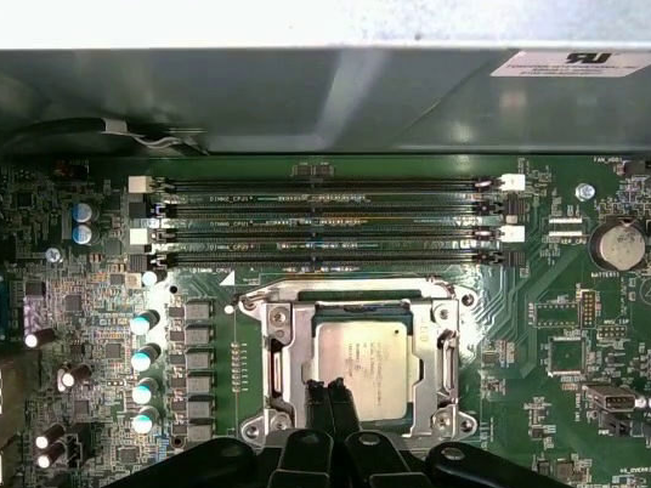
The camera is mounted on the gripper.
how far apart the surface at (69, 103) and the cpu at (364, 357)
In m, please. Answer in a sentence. The real-world distance between the surface at (69, 103) and the cpu at (364, 357) is approximately 0.144 meters.
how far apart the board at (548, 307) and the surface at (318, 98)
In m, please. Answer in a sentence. The real-world distance between the board at (548, 307) and the surface at (318, 98) is approximately 0.149 meters.
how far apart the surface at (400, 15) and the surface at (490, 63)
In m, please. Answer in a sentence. The real-world distance between the surface at (400, 15) and the surface at (490, 63) is approximately 0.049 meters.
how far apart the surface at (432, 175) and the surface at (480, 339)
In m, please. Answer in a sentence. The real-world distance between the surface at (432, 175) and the surface at (480, 339) is approximately 0.076 meters.
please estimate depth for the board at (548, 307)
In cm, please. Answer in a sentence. The camera sees the board at (548, 307) at a depth of 21.9 centimeters.
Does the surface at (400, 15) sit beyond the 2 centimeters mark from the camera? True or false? true
